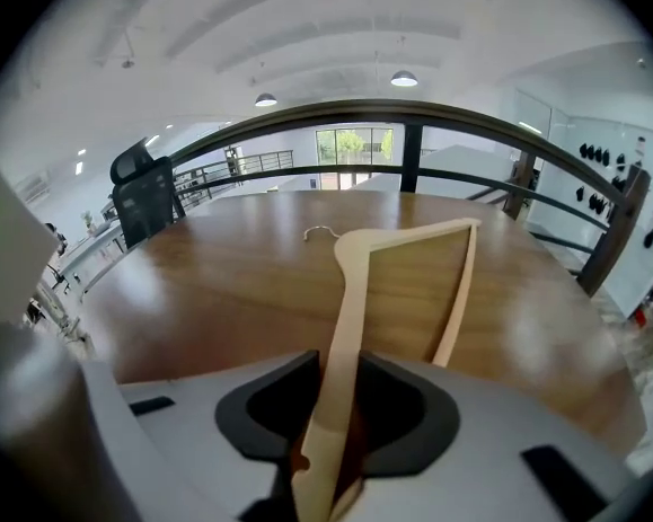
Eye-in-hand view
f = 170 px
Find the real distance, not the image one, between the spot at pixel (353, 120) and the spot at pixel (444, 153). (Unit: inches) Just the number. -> 69.4
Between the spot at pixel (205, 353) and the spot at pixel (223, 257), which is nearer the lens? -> spot at pixel (205, 353)
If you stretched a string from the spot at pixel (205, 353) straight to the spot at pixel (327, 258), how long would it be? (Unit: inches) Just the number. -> 6.1
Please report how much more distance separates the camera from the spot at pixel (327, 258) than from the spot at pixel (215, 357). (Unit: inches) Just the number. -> 3.6
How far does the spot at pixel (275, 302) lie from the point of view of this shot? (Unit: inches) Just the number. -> 6.1
